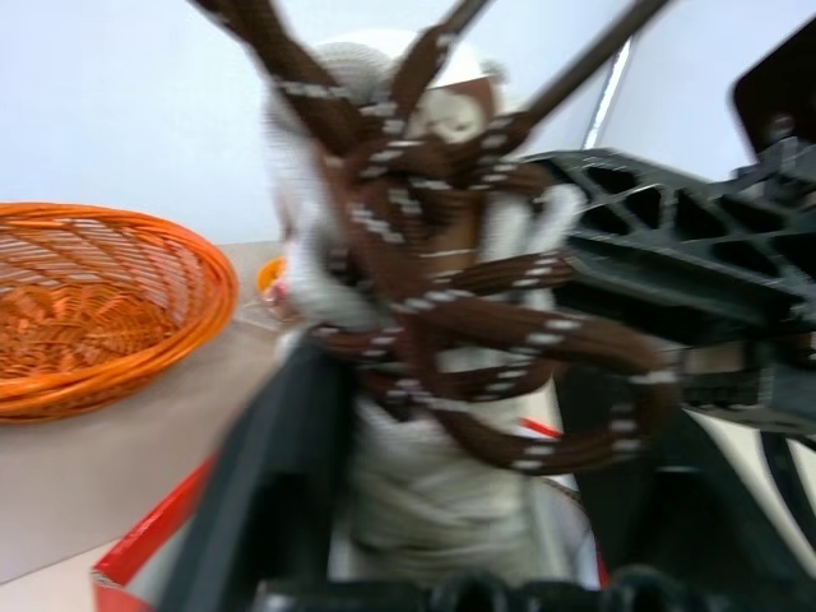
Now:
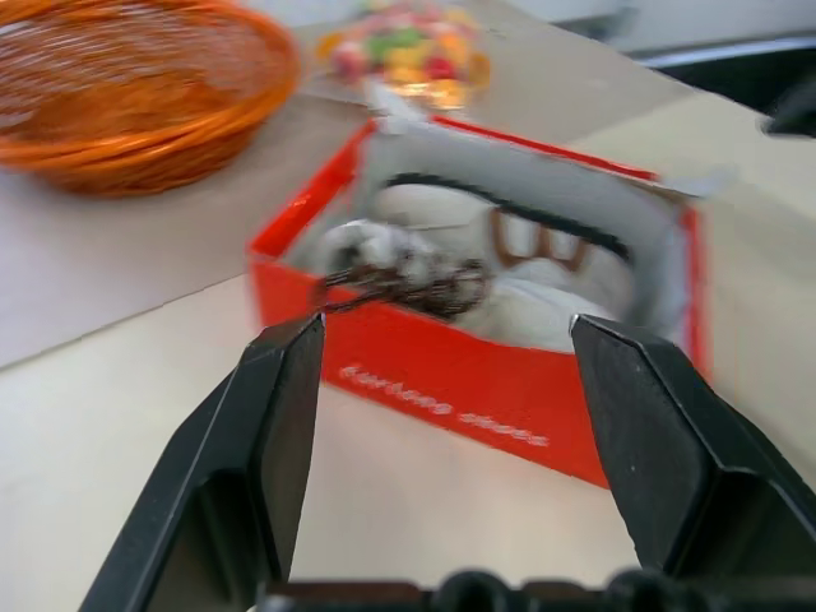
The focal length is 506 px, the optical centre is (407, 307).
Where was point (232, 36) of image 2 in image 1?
[178, 259]
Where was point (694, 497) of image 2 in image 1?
on the gripper
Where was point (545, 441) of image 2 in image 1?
out of view
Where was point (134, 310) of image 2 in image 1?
out of view
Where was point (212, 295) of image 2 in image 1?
[67, 569]
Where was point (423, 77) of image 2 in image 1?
hidden
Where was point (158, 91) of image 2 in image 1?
[91, 299]
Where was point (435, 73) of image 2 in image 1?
hidden
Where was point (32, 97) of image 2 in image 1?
out of view
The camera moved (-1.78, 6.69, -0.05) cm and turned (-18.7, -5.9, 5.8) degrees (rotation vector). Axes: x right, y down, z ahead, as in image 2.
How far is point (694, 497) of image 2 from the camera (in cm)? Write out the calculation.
Same point in image 1: it moves with the camera, so can't triangulate
Depth ≈ 6.2 cm
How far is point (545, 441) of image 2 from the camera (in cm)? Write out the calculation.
Same point in image 1: out of view, so can't triangulate
Depth ≈ 22.2 cm
